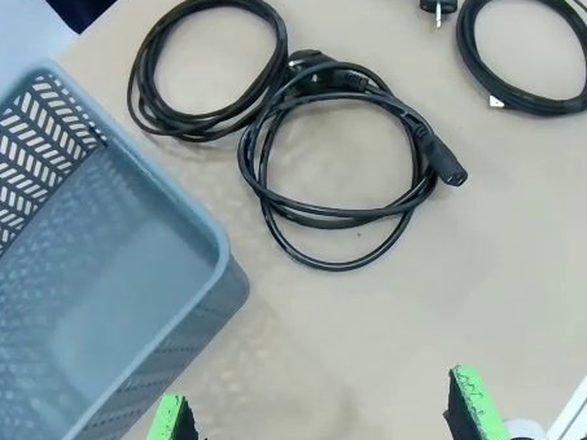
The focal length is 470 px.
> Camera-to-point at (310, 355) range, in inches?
13.6
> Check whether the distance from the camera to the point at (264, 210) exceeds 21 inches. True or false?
False.
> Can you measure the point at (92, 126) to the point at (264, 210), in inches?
6.4
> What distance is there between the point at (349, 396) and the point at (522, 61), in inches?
13.6
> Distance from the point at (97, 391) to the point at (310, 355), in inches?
7.1
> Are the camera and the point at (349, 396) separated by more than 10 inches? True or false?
True.
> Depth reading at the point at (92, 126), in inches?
14.3
